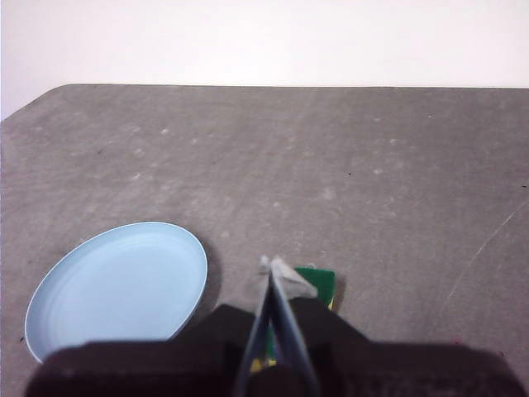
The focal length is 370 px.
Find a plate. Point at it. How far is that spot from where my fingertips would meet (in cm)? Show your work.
Where the fingertips would meet: pixel (270, 269), depth ≈ 13.4 cm
Plate: pixel (131, 284), depth ≈ 44.4 cm
Forward = object depth − fingertip depth = 44.4 − 13.4 = 31.0 cm
Right of the fingertips ≈ -16.6 cm
Down from the fingertips ≈ 7.8 cm
Straight-line distance = √(forward² + right² + down²) = √(31.0² + (-16.6)² + 7.8²) = 36.0 cm
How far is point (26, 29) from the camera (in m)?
0.892
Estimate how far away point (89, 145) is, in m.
0.713
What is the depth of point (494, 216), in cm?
45.8
